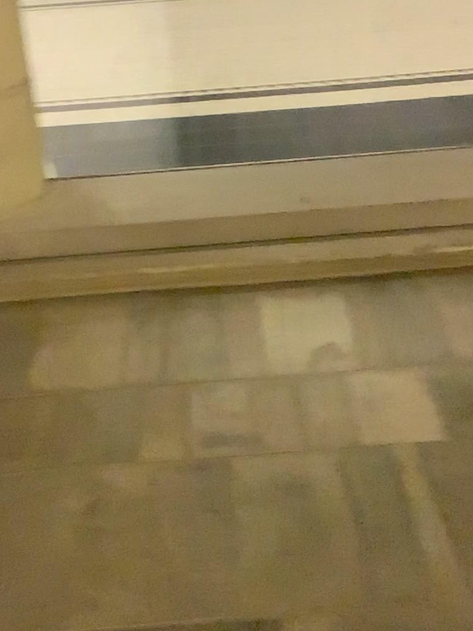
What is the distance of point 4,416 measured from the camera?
2.41m

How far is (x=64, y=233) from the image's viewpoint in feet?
10.0

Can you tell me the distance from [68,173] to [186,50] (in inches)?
55.3

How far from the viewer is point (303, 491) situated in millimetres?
2105

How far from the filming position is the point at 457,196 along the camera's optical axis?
3.07m

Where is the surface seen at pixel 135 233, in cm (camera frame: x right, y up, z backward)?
(-31, 25, -306)

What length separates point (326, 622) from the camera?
1.80 m

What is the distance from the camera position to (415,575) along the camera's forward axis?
1877mm

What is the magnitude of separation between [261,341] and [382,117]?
1823mm

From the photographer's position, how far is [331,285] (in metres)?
2.88

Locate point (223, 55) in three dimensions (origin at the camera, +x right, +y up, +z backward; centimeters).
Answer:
(-6, 124, -469)

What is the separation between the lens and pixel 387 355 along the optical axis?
2542 millimetres

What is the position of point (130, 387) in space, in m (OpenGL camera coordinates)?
(-0.26, -0.18, -2.48)

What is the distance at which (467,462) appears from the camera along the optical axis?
2.15 meters

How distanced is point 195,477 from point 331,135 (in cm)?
223
